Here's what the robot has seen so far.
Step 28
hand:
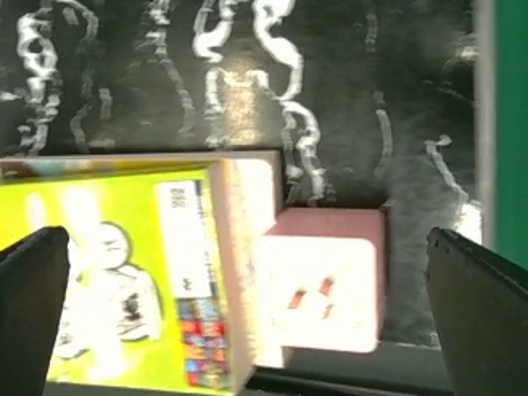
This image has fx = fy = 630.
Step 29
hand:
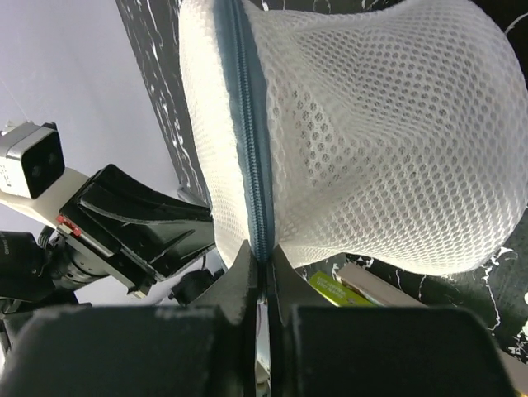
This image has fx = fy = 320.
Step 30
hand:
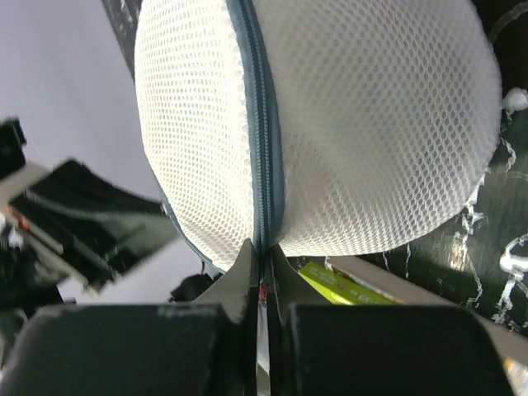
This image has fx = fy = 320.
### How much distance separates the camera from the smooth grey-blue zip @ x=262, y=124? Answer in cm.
10.4

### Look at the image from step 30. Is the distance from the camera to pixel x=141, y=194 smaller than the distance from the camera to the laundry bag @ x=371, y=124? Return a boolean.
False

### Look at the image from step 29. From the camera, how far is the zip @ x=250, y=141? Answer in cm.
10.7

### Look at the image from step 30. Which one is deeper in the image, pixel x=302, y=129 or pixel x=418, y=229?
pixel x=418, y=229

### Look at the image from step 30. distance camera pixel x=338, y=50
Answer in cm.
11.3

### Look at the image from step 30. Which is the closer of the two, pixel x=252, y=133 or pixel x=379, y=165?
pixel x=252, y=133

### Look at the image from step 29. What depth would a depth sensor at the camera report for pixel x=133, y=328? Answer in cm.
3.2

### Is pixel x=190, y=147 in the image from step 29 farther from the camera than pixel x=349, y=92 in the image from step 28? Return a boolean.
True

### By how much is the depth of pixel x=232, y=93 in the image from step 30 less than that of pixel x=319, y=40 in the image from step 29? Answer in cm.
2.6

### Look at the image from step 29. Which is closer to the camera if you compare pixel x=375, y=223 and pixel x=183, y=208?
pixel x=375, y=223

